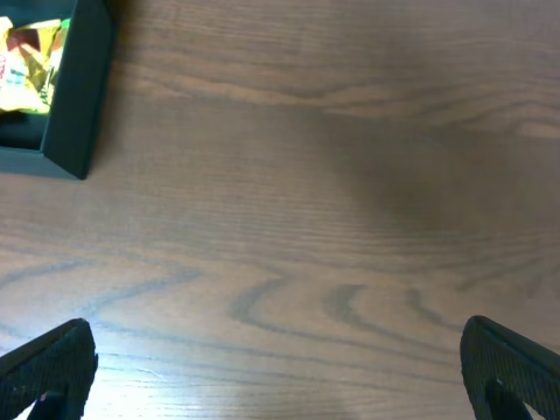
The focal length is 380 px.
For alignment with the yellow crinkly snack packet at [20, 74], the direction of travel is left.
Ignoring sideways offset, the yellow crinkly snack packet at [20, 74] is ahead of the fingertips along the gripper's pointing direction by 0.292 m.
Judging by the wrist camera, the tool tip reaches alignment with the yellow crinkly snack packet at [20, 74] by moving up.
